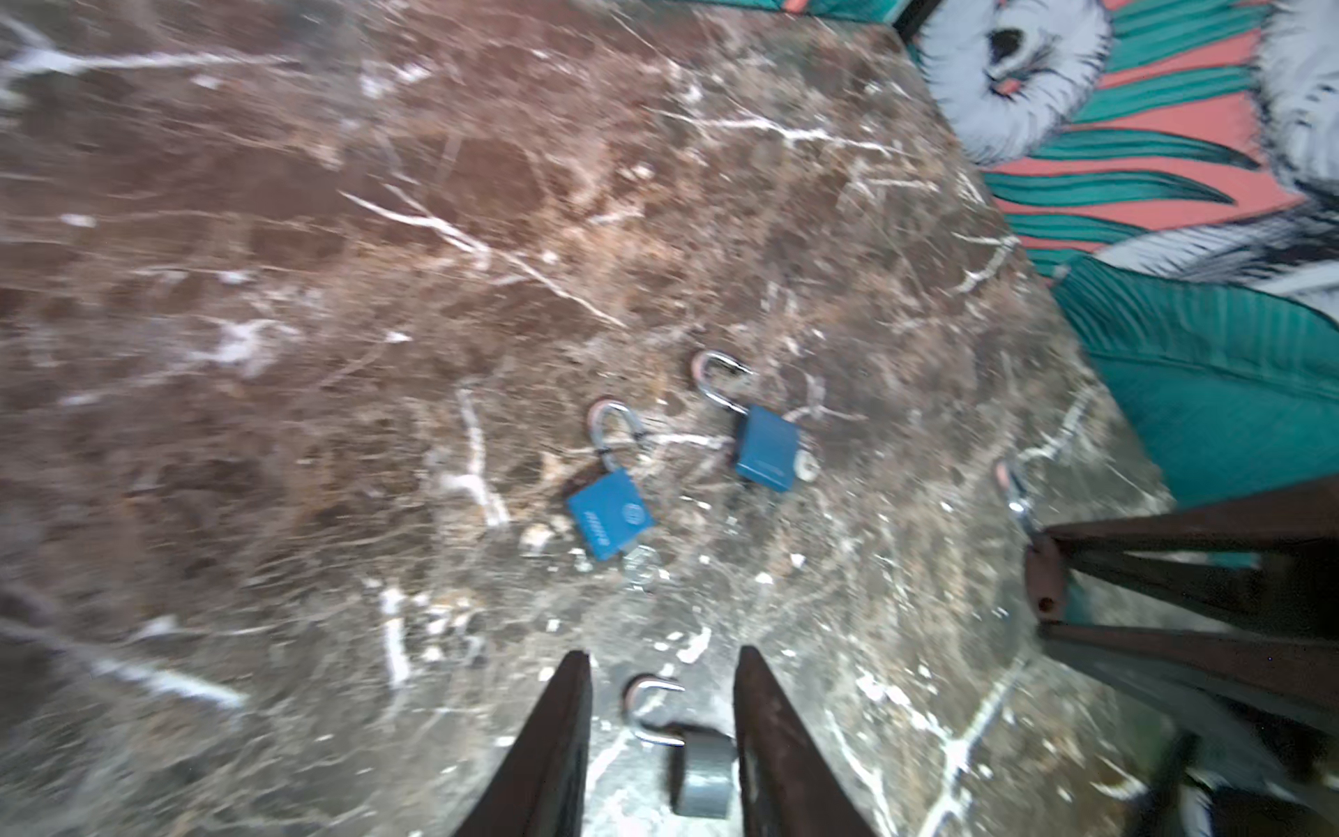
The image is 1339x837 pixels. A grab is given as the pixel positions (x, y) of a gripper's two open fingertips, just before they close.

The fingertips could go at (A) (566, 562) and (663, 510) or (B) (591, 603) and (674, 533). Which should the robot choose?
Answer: A

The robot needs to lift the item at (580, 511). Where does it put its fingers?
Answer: [[566, 555], [653, 495]]

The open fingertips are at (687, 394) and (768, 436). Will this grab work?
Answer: No

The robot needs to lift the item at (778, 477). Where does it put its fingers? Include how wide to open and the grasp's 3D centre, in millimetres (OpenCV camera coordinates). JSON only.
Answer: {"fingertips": [[721, 432], [799, 469]], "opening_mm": 61, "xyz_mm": [69, 29, 307]}

